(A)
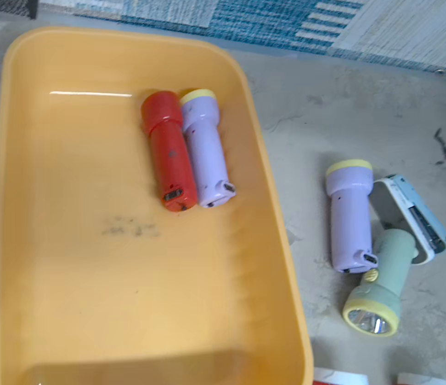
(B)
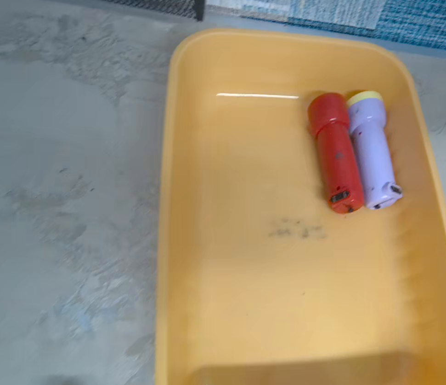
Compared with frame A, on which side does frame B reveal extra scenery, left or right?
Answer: left
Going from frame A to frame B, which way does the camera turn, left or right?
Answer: left
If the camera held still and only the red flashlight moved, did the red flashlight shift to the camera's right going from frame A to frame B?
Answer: yes
